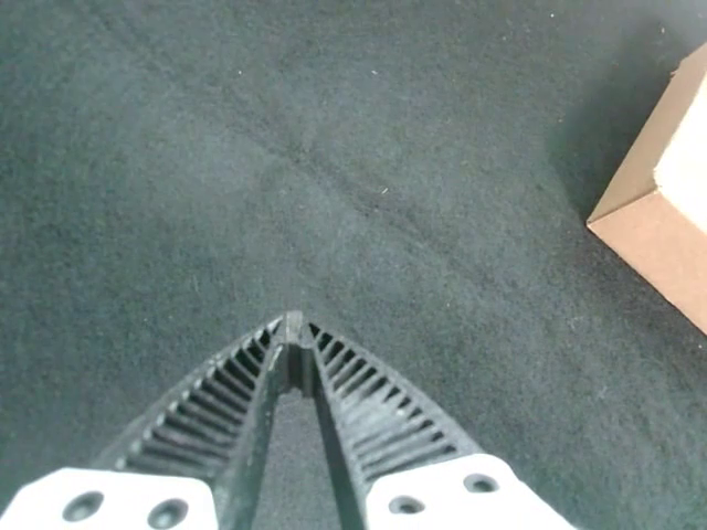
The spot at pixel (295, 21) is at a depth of 22 cm.
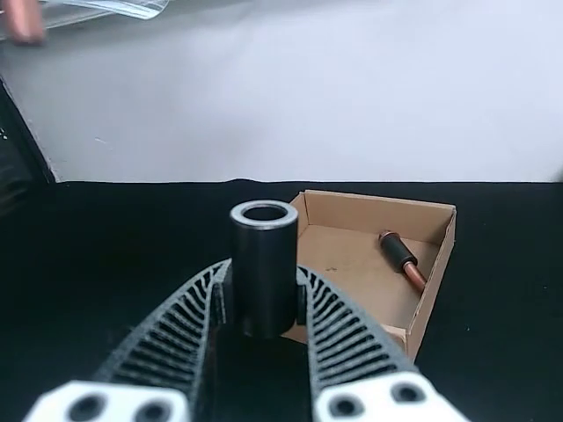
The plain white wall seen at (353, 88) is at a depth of 45 cm.
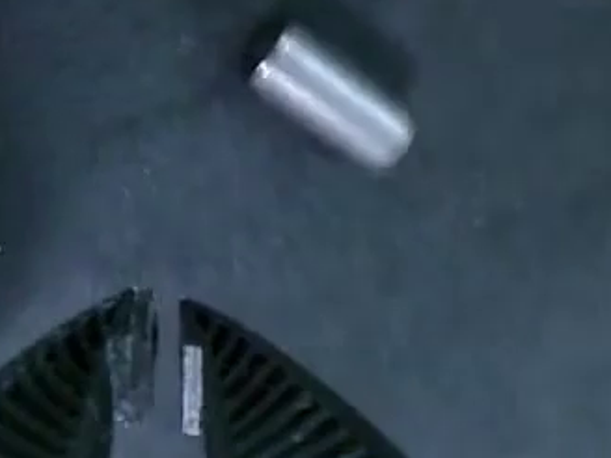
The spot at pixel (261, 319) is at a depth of 22 cm.
